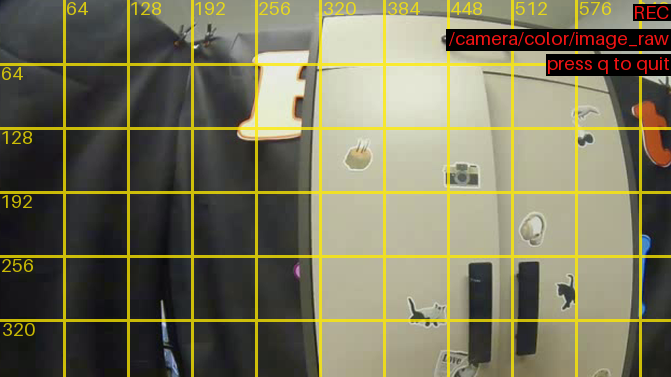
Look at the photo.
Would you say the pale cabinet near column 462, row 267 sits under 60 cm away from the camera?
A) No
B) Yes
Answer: B)
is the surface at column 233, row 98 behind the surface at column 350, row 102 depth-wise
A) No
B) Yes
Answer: B)
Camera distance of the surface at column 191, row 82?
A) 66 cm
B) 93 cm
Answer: B)
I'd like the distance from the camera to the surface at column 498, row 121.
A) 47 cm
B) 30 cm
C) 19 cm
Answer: A)
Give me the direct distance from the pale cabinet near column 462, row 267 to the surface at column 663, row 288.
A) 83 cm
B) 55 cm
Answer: A)
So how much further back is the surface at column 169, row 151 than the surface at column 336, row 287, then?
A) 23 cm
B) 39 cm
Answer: B)
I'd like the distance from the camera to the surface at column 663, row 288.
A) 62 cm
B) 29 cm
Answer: A)
